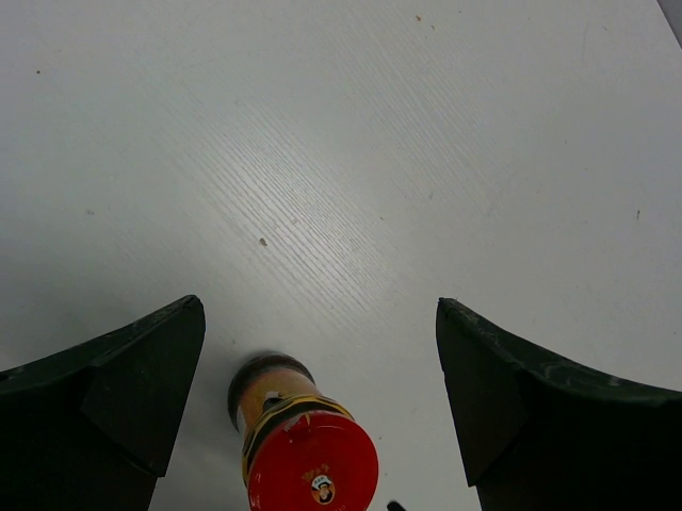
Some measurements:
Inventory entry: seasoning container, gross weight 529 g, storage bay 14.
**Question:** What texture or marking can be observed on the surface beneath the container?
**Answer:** The surface shows fine parallel ridges and a few scattered dark specks.

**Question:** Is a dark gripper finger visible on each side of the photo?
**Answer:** Yes, a dark gripper finger is visible on each side.

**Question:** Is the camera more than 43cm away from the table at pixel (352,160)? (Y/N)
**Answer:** N

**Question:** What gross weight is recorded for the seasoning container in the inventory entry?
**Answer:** 529 g

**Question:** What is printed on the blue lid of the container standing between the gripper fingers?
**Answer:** The lid is not blue but red, and it bears a small emblem with yellowish markings.

